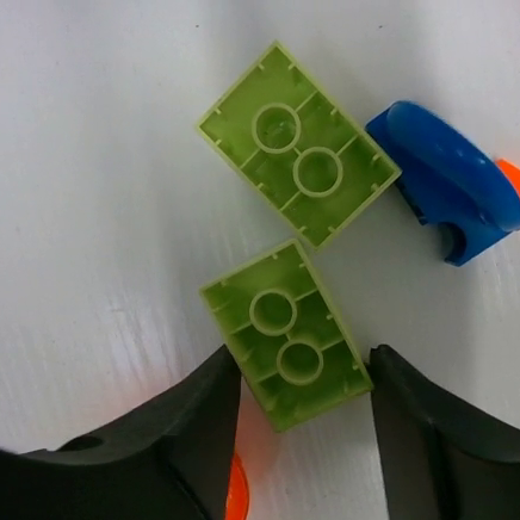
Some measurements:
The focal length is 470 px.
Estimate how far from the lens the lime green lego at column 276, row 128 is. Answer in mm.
125 mm
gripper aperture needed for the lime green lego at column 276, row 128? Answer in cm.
3.0 cm
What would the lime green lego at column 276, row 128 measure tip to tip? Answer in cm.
4.7 cm
